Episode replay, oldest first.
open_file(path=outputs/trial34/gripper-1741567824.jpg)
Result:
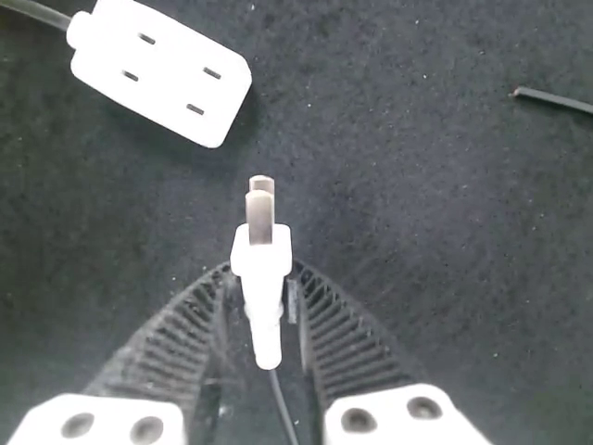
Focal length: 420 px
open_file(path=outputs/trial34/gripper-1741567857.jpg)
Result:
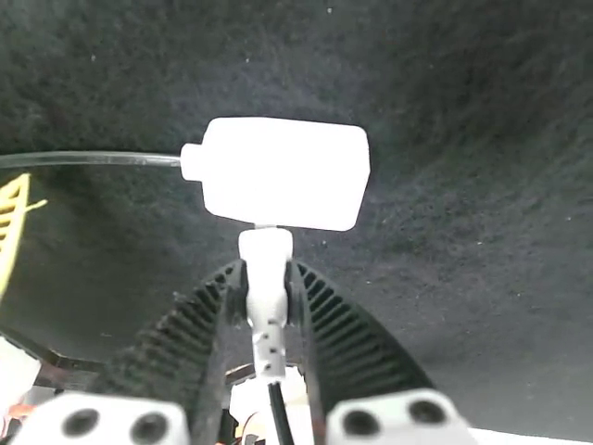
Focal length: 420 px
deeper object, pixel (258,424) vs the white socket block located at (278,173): Pixel (258,424).
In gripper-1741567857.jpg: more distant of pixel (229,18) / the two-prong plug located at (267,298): The two-prong plug located at (267,298).
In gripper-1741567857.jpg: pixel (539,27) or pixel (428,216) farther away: Pixel (428,216).
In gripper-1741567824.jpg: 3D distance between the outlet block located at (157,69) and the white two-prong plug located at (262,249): 6.3 centimeters.
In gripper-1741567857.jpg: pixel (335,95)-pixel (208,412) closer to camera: Pixel (208,412).
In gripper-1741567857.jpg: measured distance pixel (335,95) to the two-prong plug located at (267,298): 6.2 centimeters.
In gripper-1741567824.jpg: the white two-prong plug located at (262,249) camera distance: 11.3 centimeters.
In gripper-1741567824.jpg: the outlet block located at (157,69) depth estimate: 12.6 centimeters.
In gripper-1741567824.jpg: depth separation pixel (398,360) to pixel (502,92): 6.5 centimeters.
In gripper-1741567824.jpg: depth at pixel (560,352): 16.0 centimeters.
